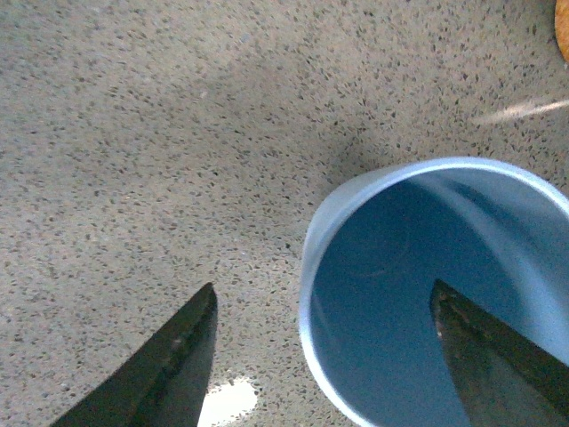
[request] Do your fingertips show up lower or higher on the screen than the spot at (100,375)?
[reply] Higher.
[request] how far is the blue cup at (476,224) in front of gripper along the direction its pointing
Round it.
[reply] 4 centimeters.
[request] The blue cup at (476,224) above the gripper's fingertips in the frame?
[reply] Yes.
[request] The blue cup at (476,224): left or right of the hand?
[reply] Right.
